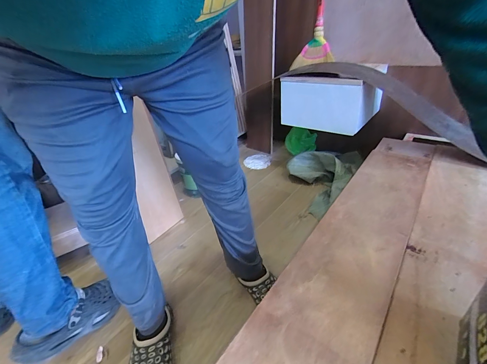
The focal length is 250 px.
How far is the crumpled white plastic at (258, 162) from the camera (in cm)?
157.6
